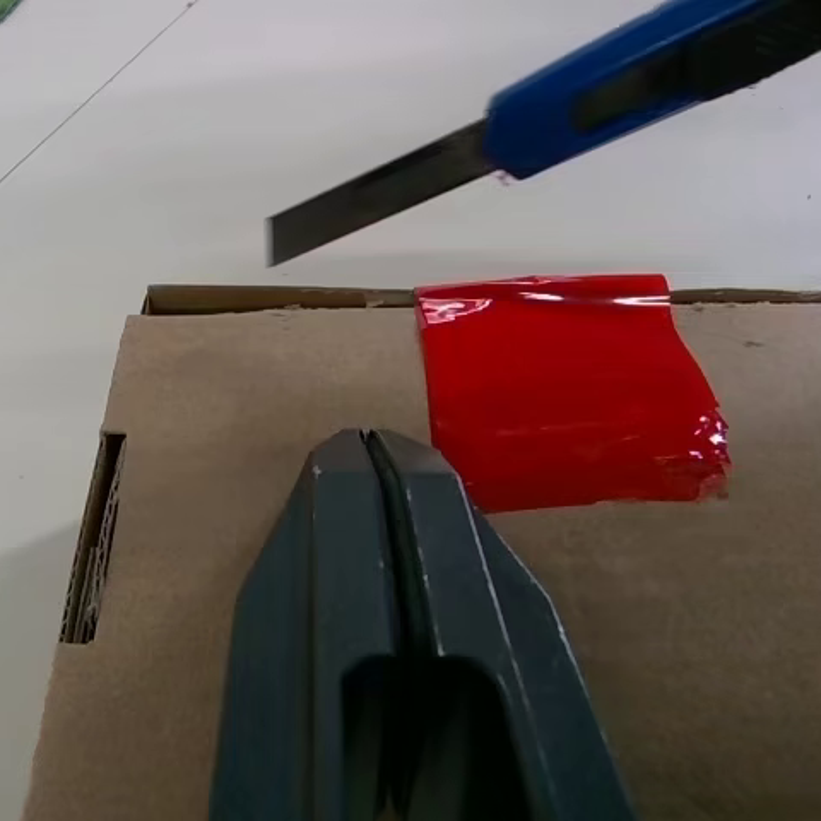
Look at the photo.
camera range to the red tape	10.9 cm.
the red tape physical width	4.6 cm.
